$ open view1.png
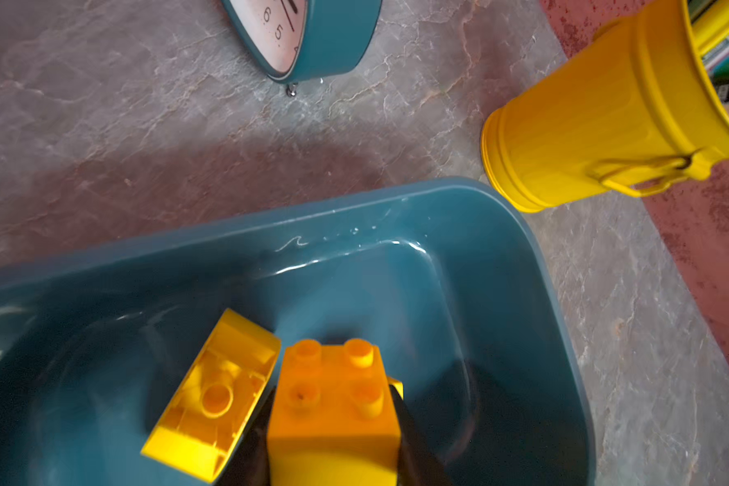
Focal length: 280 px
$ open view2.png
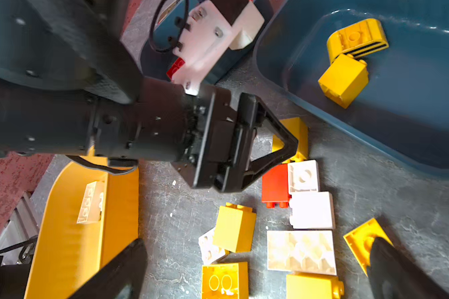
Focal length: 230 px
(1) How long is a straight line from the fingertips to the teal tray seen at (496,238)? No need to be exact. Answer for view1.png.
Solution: About 12 cm
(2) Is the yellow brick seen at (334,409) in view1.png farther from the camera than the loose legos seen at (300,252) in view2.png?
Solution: No
